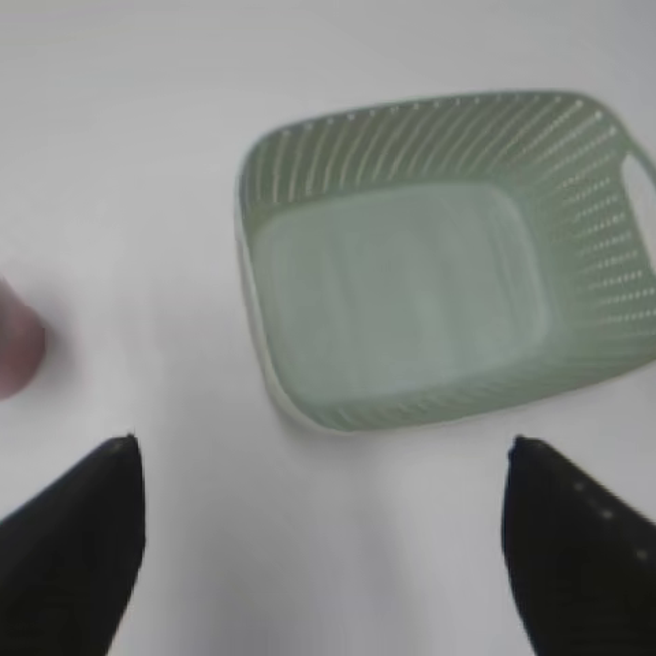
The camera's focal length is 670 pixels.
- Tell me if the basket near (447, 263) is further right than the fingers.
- yep
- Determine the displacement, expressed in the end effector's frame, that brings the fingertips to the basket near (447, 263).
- 7.1 cm right, 3.3 cm down, 25.5 cm forward
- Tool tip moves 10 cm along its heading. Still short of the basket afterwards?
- yep
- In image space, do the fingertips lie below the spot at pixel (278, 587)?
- nope
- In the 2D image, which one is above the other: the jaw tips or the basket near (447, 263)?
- the basket near (447, 263)
